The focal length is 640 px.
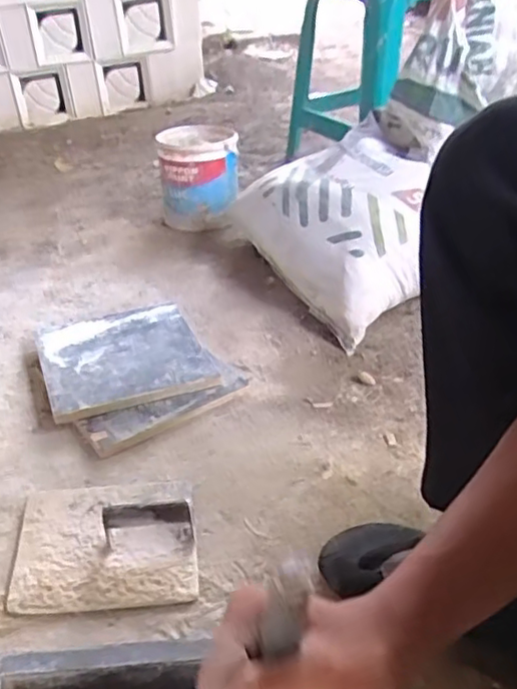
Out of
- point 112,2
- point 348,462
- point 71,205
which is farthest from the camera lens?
point 112,2

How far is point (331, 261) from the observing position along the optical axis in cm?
102.8

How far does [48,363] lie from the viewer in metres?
0.96

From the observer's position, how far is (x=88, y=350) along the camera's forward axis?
0.99 meters

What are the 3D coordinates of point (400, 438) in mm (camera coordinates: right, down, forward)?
(190, 126, 868)

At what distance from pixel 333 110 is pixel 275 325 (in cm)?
111.7

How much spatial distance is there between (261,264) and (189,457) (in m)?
0.51

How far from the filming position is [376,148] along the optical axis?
1.13 m

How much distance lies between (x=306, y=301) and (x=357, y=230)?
15.6cm

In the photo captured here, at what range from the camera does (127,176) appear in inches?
66.02

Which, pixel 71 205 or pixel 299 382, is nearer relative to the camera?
pixel 299 382

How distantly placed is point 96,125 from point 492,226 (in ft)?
6.07

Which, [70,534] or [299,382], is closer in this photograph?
[70,534]

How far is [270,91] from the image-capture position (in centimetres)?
235.7

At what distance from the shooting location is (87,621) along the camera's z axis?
0.65m

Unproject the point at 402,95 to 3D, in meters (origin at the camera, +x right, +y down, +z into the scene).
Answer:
(0.236, -0.411, 1.075)

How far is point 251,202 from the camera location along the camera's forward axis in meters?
1.19

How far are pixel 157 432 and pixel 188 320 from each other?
284mm

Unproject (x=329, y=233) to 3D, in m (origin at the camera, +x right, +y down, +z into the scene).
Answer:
(0.114, -0.180, 1.048)

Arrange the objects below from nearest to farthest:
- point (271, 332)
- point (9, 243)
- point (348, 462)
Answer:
point (348, 462)
point (271, 332)
point (9, 243)

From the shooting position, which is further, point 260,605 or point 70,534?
point 70,534

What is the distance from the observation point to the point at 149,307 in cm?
111.7

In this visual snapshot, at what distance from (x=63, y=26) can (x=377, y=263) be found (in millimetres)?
1696
